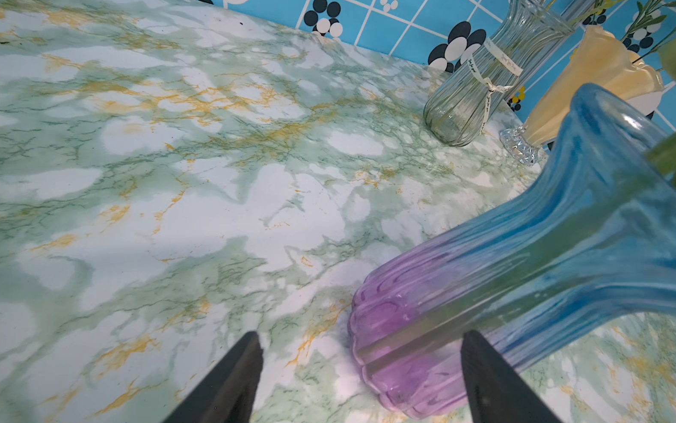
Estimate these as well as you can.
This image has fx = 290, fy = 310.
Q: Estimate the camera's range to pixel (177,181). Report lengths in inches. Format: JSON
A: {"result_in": 10.1}
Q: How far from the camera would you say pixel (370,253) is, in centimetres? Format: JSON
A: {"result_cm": 29.9}
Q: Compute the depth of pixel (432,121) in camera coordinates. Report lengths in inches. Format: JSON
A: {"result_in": 18.5}
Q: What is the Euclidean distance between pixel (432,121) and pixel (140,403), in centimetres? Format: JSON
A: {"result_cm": 46.8}
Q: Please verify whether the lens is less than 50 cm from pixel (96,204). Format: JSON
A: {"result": true}
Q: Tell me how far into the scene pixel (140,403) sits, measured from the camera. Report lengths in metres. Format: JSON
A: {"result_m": 0.183}
